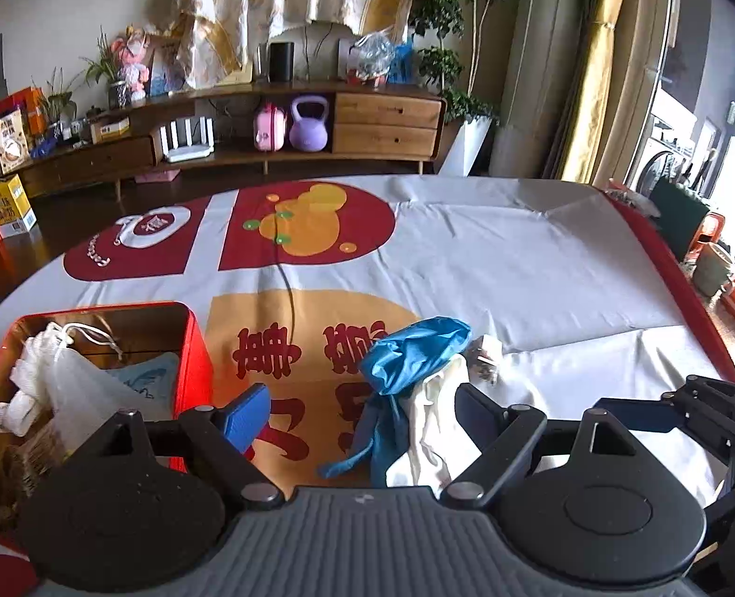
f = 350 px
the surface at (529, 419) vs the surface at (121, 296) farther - The surface at (121, 296).
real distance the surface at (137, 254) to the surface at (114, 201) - 60.0 in.
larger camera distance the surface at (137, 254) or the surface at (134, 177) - The surface at (134, 177).
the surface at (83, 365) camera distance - 7.0 in.
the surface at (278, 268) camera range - 14.0 in.
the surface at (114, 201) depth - 55.2 in.
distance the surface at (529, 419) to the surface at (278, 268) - 12.1 in.
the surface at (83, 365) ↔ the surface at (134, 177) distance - 73.0 in.
